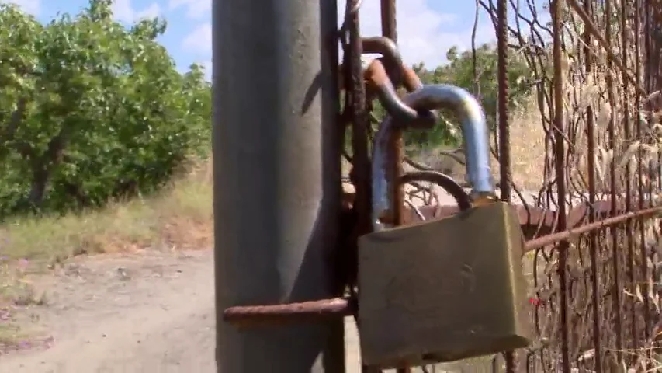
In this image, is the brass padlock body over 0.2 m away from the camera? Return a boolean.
true
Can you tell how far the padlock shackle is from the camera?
0.434 m
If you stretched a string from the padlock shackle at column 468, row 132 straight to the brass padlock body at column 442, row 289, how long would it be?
0.062 m
